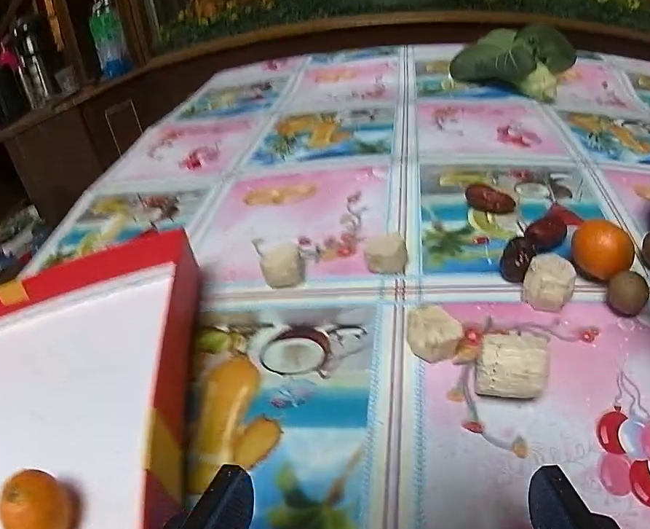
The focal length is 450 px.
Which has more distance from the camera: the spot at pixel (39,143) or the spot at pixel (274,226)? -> spot at pixel (39,143)
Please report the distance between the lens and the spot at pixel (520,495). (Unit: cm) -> 13.2
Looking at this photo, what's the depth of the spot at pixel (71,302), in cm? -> 25.6
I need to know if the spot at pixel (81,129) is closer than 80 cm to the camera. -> no
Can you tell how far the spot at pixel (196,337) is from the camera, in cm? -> 22.9
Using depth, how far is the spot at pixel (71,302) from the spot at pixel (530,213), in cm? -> 29.8
